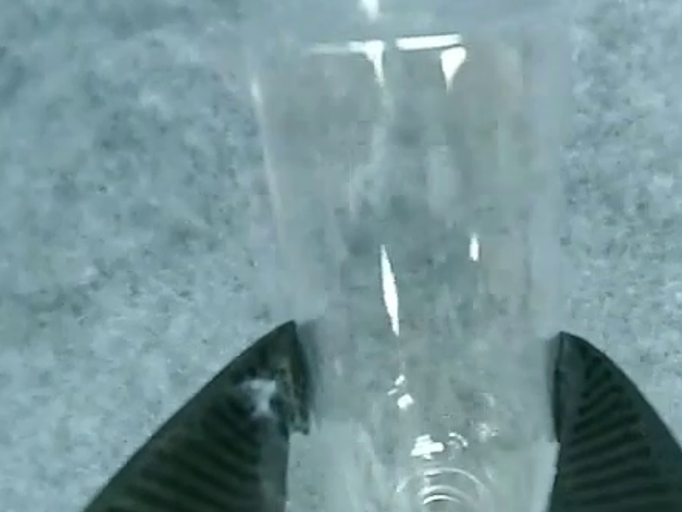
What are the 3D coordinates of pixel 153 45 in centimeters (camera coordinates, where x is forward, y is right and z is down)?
(12.9, -3.3, -3.8)

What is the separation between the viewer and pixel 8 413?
0.546ft

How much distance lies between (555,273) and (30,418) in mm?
120

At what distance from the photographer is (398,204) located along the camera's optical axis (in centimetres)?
12.3

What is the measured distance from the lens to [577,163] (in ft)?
0.413

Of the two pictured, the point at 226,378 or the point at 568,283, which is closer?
the point at 226,378

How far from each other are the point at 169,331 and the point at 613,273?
0.092 metres

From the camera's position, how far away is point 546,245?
0.428ft

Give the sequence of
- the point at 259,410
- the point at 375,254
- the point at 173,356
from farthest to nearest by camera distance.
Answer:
1. the point at 173,356
2. the point at 375,254
3. the point at 259,410

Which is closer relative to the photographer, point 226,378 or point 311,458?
point 226,378

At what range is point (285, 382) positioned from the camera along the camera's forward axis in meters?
0.111

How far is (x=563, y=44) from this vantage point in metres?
0.118

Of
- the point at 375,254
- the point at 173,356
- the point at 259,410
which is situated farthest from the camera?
the point at 173,356

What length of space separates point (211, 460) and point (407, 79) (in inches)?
2.59

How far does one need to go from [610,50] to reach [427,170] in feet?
0.127

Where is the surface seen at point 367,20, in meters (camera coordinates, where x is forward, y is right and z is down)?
(0.120, 0.005, -0.041)

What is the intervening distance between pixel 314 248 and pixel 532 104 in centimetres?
4.8

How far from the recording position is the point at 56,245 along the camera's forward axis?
147 mm

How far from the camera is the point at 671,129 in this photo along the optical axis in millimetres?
121

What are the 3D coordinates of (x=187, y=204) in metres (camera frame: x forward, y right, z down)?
(0.140, -0.030, -0.010)

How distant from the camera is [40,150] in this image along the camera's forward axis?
13.9 cm

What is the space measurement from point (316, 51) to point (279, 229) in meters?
0.036

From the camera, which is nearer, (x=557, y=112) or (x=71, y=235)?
(x=557, y=112)
